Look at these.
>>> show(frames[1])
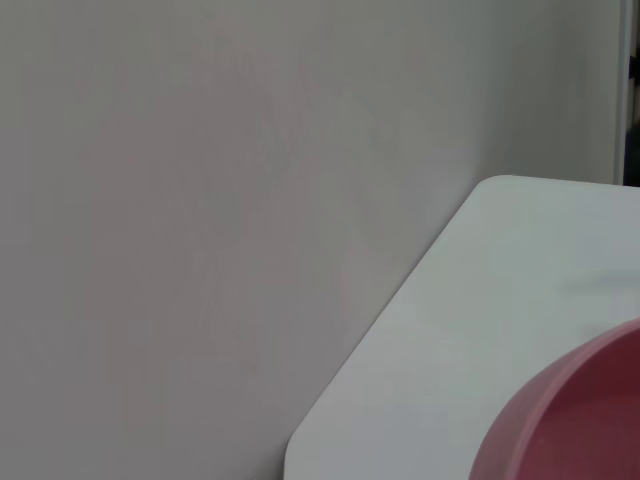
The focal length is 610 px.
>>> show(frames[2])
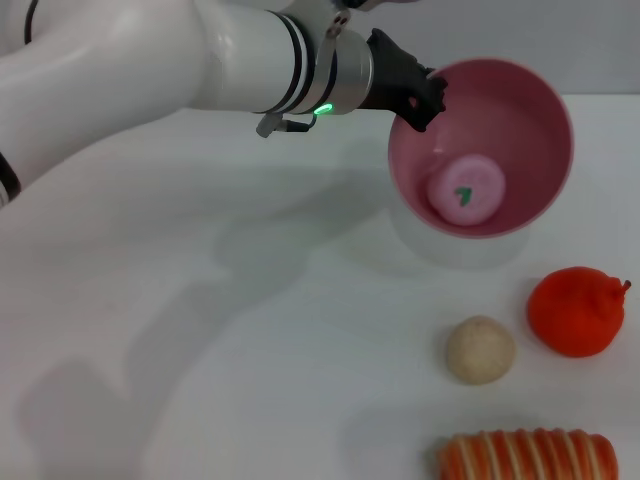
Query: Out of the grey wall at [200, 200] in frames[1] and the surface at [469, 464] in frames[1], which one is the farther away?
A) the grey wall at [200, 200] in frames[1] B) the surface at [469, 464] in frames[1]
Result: B
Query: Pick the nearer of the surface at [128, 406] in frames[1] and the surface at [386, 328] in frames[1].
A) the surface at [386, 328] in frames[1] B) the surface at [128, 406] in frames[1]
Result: B
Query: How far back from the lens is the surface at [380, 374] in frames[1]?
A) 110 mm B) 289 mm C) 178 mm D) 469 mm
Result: D
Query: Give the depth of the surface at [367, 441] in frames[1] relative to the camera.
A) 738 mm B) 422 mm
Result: B
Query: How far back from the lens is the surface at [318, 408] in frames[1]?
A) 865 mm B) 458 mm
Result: B
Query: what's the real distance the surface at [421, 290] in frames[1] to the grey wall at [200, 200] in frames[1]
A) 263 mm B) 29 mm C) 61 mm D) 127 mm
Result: A
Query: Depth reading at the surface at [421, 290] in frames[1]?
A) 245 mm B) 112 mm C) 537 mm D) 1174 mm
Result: C
